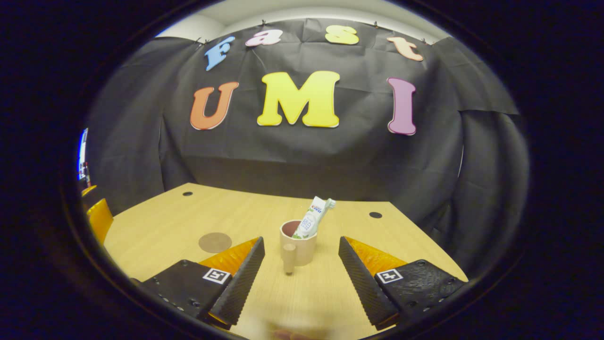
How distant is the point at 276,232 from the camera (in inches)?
16.23

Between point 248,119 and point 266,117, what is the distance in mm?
86

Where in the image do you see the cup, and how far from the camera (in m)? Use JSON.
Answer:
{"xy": [298, 245], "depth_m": 0.254}

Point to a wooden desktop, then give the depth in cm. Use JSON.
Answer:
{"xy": [198, 212], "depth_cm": 45.1}

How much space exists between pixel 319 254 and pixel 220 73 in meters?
1.05

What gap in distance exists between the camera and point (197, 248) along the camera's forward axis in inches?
10.86

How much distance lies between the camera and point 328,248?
0.35m

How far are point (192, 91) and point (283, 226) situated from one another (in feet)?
3.28

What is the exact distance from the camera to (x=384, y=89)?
49.4 centimetres

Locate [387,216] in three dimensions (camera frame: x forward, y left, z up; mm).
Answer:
(505, -325, -185)

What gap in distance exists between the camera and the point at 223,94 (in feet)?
1.94

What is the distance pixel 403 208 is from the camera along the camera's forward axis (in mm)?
629

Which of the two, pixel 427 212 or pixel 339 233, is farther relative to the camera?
pixel 427 212

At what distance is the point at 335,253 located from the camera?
1.074 ft

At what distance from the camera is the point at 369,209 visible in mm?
568

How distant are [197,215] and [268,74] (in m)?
0.76

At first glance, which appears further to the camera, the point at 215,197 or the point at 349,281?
the point at 215,197

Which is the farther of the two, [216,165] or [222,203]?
[216,165]

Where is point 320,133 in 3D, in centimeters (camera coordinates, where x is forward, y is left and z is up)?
(59.5, -6.8, 18.7)

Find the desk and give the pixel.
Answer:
[179, 222]
